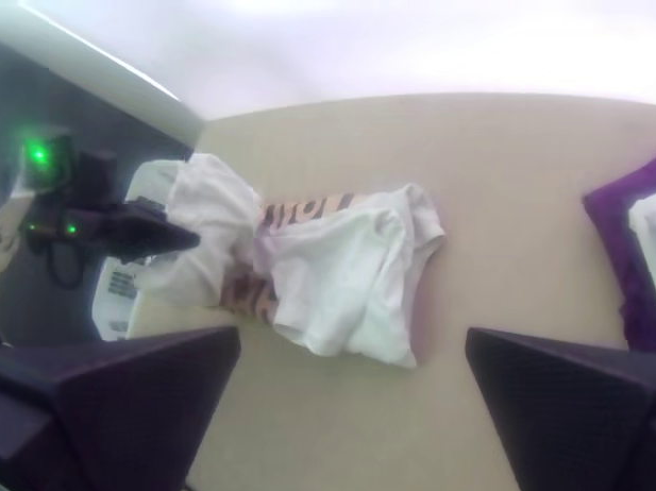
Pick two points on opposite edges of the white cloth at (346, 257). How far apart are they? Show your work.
Real size ≈ 18.0 cm
Opposite edges: (333, 353), (354, 205)
Size in the image = √((354 − 333)² + (353 − 205)²) = 149 px
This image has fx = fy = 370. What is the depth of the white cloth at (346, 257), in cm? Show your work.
Distance from the camera = focal length × real size ÷ size in the image = 370 × 18.0 ÷ 149 = 44.7 cm
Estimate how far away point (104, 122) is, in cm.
135.1
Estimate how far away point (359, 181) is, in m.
0.512
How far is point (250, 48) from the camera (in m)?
0.711
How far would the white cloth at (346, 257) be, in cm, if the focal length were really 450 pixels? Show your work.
Distance from the camera = focal length × real size ÷ size in the image = 450 × 18.0 ÷ 149 = 54.4 cm
